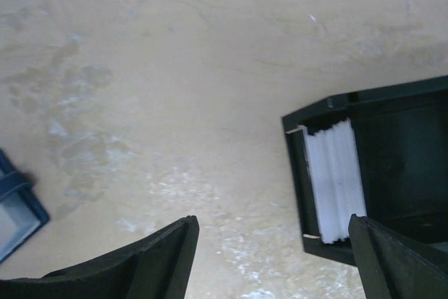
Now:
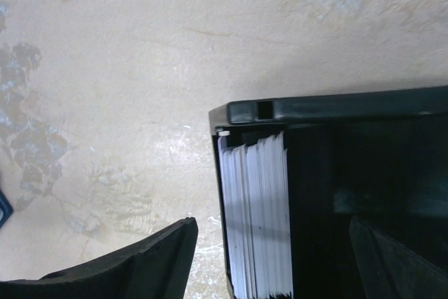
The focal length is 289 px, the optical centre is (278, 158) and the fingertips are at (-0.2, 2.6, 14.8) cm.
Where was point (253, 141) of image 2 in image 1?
[327, 127]
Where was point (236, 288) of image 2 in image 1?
[324, 235]
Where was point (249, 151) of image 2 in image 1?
[327, 133]
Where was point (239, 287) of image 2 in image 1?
[326, 230]
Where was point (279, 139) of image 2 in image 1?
[348, 122]
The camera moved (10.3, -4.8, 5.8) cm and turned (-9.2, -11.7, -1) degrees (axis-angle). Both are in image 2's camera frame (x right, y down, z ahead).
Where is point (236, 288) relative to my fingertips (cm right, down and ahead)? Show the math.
In image 1: (324, 235)
Lens distortion: small
With the camera's turn undone = (324, 235) rotated by (9.2, 11.7, 1) degrees = (384, 191)
Parallax in x = 384 - 236 = 148 px
Pixels from centre = 384 - 278 = 106 px
Depth = (focal length * move right - pixels from centre * move ahead) / parallax = (289 * 10.3 - 106 * 5.8) / 148 = (2976.7 - 614.8) / 148 = 2361.9 / 148 = 16.0 cm
Right of the camera = (x - centre x) * depth / focal length = (236 - 278) * 16.0 / 289 = -2.3 cm
Down from the camera = (y - centre y) * depth / focal length = (288 - 158) * 16.0 / 289 = 7.2 cm
From the fingertips = (right, down, depth) - fingertips = (-2.3, 7.2, 16.0) - (-0.2, 2.6, 14.8) = (-2.1, 4.6, 1.2) cm
If I closed now, would that point be between the fingertips? no
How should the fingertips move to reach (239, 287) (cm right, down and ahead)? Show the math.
In image 1: (326, 230)
Lens distortion: small
With the camera's turn undone = (326, 230) rotated by (9.2, 11.7, 1) degrees = (387, 186)
Parallax in x = 387 - 239 = 148 px
Pixels from centre = 387 - 278 = 109 px
Depth = (focal length * move right - pixels from centre * move ahead) / parallax = (289 * 10.3 - 109 * 5.8) / 148 = (2976.7 - 632.2) / 148 = 2344.5 / 148 = 15.8 cm
Right of the camera = (x - centre x) * depth / focal length = (239 - 278) * 15.8 / 289 = -2.1 cm
Down from the camera = (y - centre y) * depth / focal length = (287 - 158) * 15.8 / 289 = 7.1 cm
From the fingertips = (right, down, depth) - fingertips = (-2.1, 7.1, 15.8) - (-0.2, 2.6, 14.8) = (-1.9, 4.5, 1.0) cm
If I closed now, would that point be between the fingertips? no
